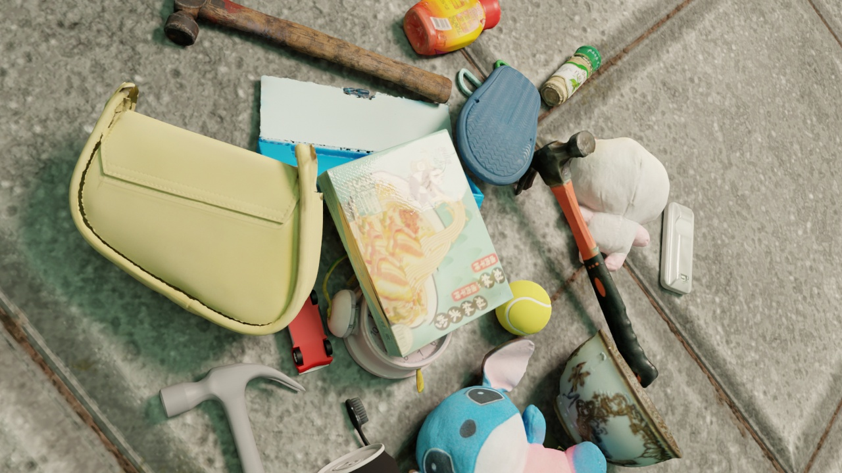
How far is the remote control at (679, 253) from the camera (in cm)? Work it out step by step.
Edge pixels: (678, 203), (675, 293)
True size across the view ≈ 12.9 cm
Size in pixels = √((678 − 675)² + (293 − 203)²) = 90 px
Focal length ≈ 600 px
Distance = focal length × true size / size in pixels = 600 × 12.9 / 90 = 86.0 cm
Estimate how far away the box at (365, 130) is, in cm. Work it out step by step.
Edge pixels: (259, 103), (450, 130)
True size across the view ≈ 22.1 cm
Size in pixels = √((450 − 259)² + (130 − 103)²) = 193 px
Distance = focal length × true size / size in pixels = 600 × 22.1 / 193 = 68.7 cm
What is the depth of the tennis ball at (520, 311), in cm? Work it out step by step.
Edge pixels: (495, 309), (551, 309)
True size across the view ≈ 6.7 cm
Size in pixels = 551 − 495 = 56 px
Distance = focal length × true size / size in pixels = 600 × 6.7 / 56 = 71.8 cm
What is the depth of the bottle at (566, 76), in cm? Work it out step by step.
Edge pixels: (597, 49), (544, 102)
True size across the view ≈ 10.6 cm
Size in pixels = √((597 − 544)² + (102 − 49)²) = 75 px
Distance = focal length × true size / size in pixels = 600 × 10.6 / 75 = 84.8 cm
